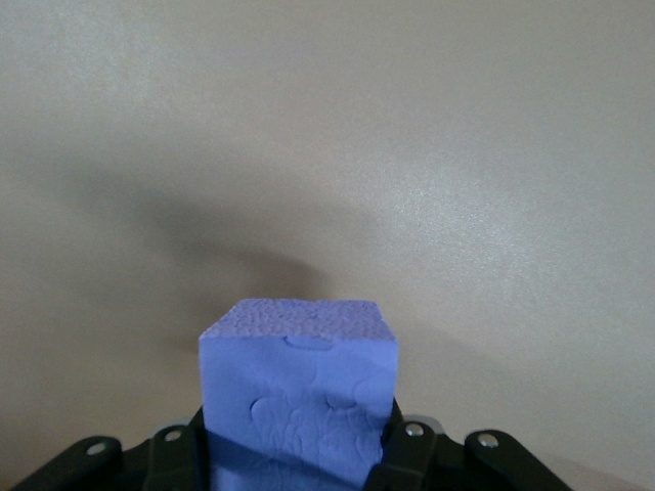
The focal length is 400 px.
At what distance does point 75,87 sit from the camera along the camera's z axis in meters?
0.225

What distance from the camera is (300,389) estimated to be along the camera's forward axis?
4.39 inches

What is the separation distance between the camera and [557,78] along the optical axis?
0.219m

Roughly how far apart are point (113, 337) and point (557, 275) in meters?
0.268

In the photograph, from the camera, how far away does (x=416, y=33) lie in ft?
0.715

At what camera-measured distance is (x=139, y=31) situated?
0.221 meters

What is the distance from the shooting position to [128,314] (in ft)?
0.780

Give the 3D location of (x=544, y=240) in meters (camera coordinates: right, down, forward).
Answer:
(0.124, -0.004, 0.228)

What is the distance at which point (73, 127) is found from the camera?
0.745 ft

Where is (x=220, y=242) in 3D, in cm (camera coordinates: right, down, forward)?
(-6.4, -0.2, 23.2)

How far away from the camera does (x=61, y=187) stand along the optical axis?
0.231 meters

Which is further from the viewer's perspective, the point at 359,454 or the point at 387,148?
the point at 387,148

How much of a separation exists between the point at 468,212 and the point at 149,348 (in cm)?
20.6

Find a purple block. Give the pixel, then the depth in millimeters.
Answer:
(298, 394), 112 millimeters

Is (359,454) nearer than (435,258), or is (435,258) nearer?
(359,454)

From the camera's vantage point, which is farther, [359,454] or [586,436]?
[586,436]

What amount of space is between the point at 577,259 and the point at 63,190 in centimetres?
30.3

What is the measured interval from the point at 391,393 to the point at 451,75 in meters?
0.182
